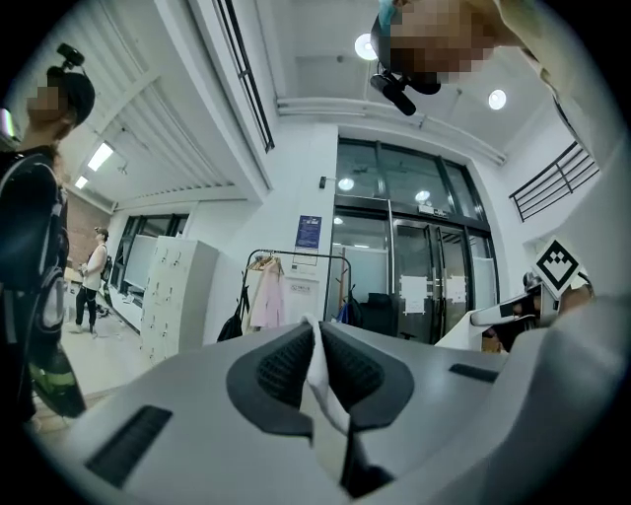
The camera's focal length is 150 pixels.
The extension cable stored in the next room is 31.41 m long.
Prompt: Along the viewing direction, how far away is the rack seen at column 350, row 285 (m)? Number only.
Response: 1.34

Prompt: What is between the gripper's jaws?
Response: A piece of thin white material

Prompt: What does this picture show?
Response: A fisheye view past a gripper's jaws shows a bright, high-ceilinged indoor space with people, a rack of hanging clothes, lockers and large glass doors.

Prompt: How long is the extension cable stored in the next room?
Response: The extension cable is 31.41 m long.

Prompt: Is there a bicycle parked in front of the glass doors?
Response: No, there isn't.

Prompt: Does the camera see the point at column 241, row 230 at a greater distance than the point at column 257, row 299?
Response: yep

